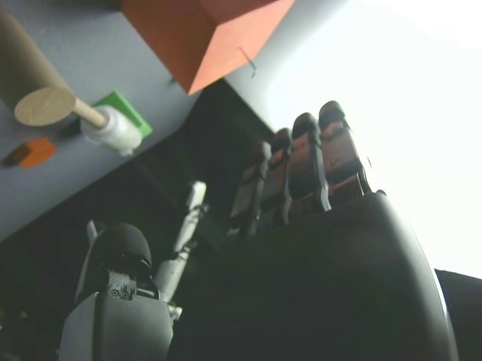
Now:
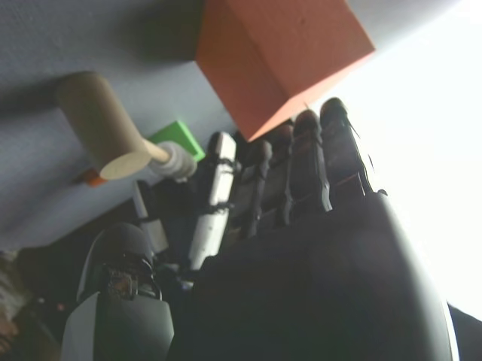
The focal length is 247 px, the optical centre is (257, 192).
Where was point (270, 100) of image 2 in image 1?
[200, 33]
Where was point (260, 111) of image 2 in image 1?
[193, 51]
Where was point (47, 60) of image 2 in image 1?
out of view
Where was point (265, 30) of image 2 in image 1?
out of view
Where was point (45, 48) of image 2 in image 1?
out of view
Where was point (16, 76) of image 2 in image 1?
out of view
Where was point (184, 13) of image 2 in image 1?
out of view
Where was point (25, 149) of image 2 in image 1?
out of view
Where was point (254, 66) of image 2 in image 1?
out of view
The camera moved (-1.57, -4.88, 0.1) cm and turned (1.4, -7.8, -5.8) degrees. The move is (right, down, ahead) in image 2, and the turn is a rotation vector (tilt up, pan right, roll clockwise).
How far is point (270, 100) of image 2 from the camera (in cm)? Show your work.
Same point in image 1: (200, 33)
Lens distortion: small
Corrected for the turn = (200, 33) rotated by (-1.4, 7.8, 5.8) degrees = (250, 41)
Disparity in y = 41 − 100 = -59 px
Pixels from centre = 41 − 192 = -151 px
Depth = (focal length × move down − pixels from centre × move ahead) ÷ disparity = (247 × (-4.88) − (-151) × 0.1) ÷ (-59) = (-1205.36 − (-15.1)) ÷ (-59) = -1190.26 ÷ (-59) = 20.2 cm
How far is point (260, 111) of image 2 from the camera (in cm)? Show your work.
Same point in image 1: (193, 51)
Lens distortion: small
Corrected for the turn = (193, 51) rotated by (-1.4, 7.8, 5.8) degrees = (242, 58)
Disparity in y = 58 − 111 = -53 px
Pixels from centre = 58 − 192 = -134 px
Depth = (focal length × move down − pixels from centre × move ahead) ÷ disparity = (247 × (-4.88) − (-134) × 0.1) ÷ (-53) = (-1205.36 − (-13.4)) ÷ (-53) = -1191.96 ÷ (-53) = 22.5 cm
